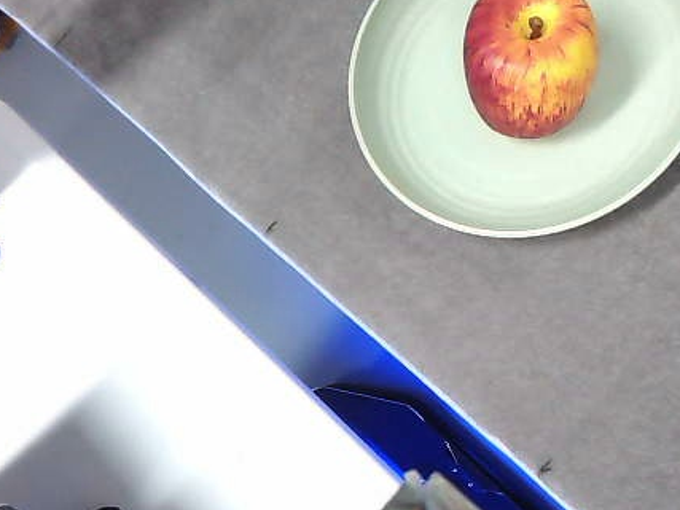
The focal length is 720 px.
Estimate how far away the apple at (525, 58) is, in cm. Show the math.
Physical size: about 6.8 cm
Edge pixels: (464, 58), (597, 58)
Size in pixels = 597 - 464 = 133 px
Depth = focal length * physical size / size in pixels = 720 * 6.8 / 133 = 36.8 cm
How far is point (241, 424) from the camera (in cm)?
42.4
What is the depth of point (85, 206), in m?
0.479
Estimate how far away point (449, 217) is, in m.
0.405
